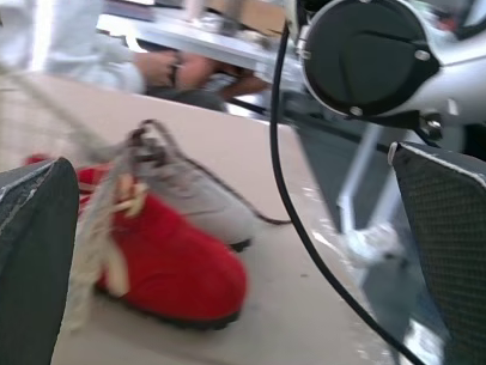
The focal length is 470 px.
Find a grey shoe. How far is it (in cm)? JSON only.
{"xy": [213, 207], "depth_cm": 36.0}
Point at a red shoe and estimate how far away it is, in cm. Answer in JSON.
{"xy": [168, 269], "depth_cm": 29.1}
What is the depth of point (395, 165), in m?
0.102
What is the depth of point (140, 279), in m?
0.288
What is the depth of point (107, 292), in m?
0.307
